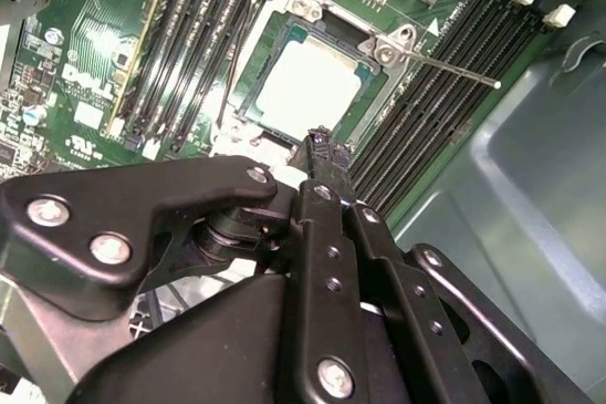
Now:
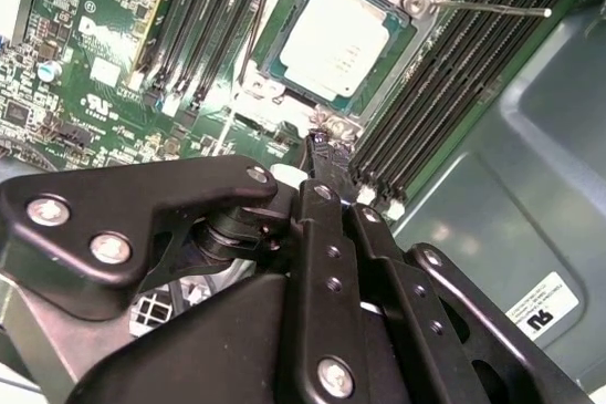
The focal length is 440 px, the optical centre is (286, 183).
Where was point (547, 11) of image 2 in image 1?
[497, 84]
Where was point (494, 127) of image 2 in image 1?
[465, 168]
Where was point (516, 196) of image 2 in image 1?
[481, 242]
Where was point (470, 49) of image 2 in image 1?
[440, 94]
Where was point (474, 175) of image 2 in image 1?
[445, 215]
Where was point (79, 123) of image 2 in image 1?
[64, 162]
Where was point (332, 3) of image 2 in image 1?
[304, 54]
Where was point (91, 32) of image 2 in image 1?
[74, 79]
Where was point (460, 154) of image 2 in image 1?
[434, 192]
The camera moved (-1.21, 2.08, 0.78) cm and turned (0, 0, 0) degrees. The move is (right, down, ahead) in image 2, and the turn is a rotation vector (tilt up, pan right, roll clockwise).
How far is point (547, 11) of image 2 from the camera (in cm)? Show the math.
Same point in image 1: (497, 84)
Lens distortion: small
Without the rotation = (497, 84) rotated by (0, 0, 0) degrees = (497, 84)
Parallax in y = 84 - 11 = 73 px
Pixels from centre = 84 - 183 = -99 px
Depth = (focal length * move down - pixels from centre * move ahead) / parallax = (440 * 2.08 - (-99) * 0.78) / 73 = (915.2 - (-77.22)) / 73 = 992.42 / 73 = 13.6 cm
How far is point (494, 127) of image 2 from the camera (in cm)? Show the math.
Same point in image 1: (465, 168)
Lens distortion: small
Without the rotation = (465, 168) rotated by (0, 0, 0) degrees = (465, 168)
Parallax in y = 168 - 127 = 41 px
Pixels from centre = 168 - 183 = -15 px
Depth = (focal length * move down - pixels from centre * move ahead) / parallax = (440 * 2.08 - (-15) * 0.78) / 41 = (915.2 - (-11.7)) / 41 = 926.9 / 41 = 22.6 cm
